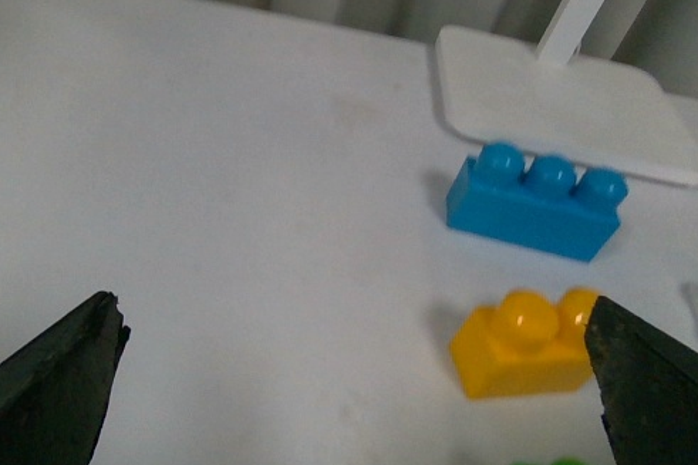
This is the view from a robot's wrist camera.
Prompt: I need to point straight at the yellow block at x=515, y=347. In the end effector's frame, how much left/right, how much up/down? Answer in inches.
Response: 3.4 inches to the right; 4.3 inches down.

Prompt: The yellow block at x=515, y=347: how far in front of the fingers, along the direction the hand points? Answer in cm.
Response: 10.6 centimeters.

